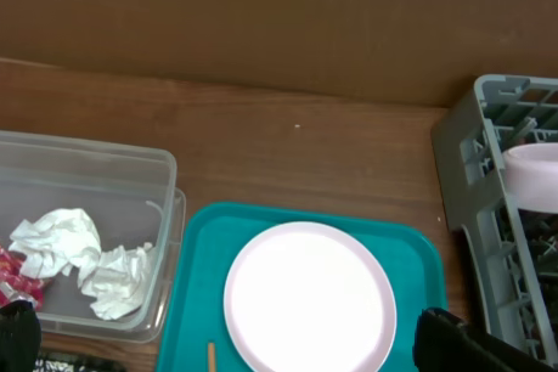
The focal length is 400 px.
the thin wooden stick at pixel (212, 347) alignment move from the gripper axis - Left by 2 cm and down by 27 cm
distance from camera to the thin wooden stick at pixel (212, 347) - 42 cm
